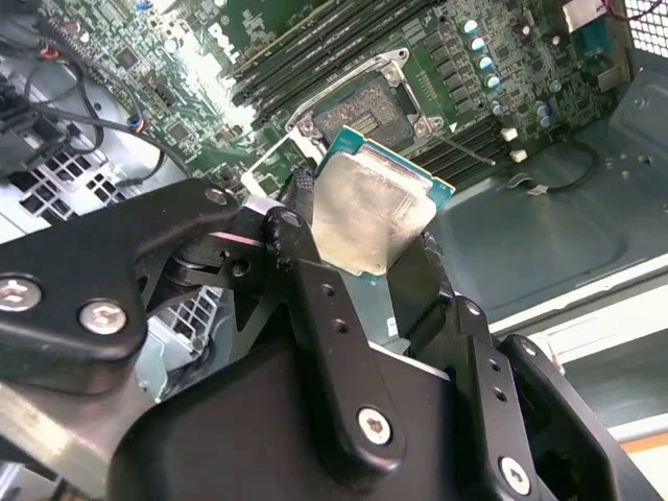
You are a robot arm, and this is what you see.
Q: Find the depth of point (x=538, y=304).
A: 8 in
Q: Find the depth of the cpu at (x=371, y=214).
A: 6 in
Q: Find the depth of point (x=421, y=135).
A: 12 in
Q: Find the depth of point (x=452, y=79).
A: 11 in
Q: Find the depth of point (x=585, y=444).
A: 3 in
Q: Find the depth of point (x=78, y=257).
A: 3 in
